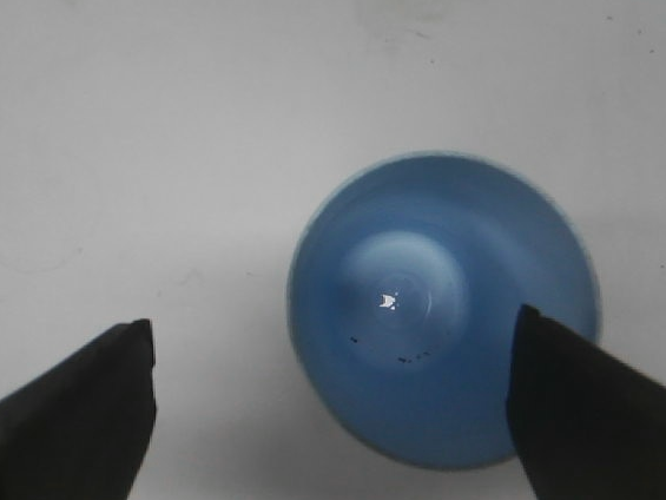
Operator: Where along the depth axis is pixel x=413, y=340, counting from the camera? No need to be exact.
Robot: 22 cm.
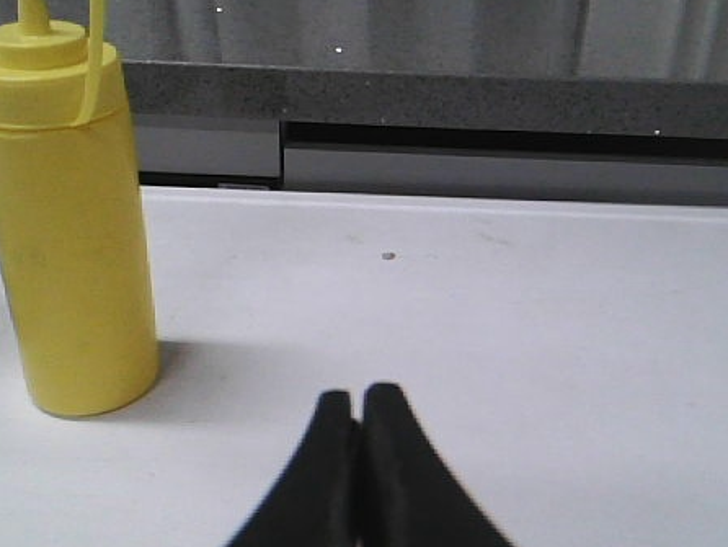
Operator: Where along the depth axis is pixel x=412, y=508, counting from the camera? No need to be exact.
Robot: 8 cm.
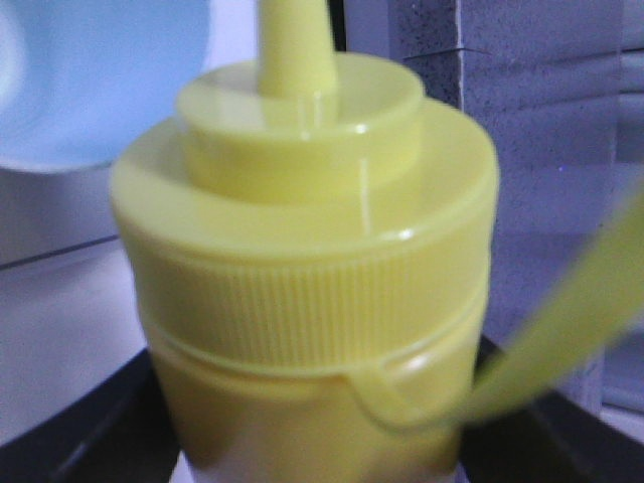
Operator: Where along the depth axis is pixel x=315, y=343, counting from the camera? No need to be exact.
Robot: 7 cm.
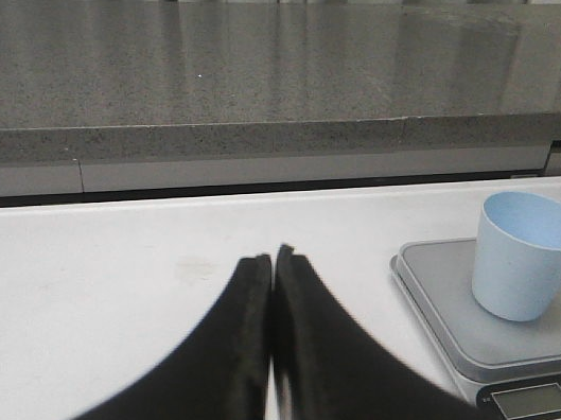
Operator: Where along the depth axis is pixel x=374, y=225, counting from the camera? No need to be exact.
Robot: 59 cm.
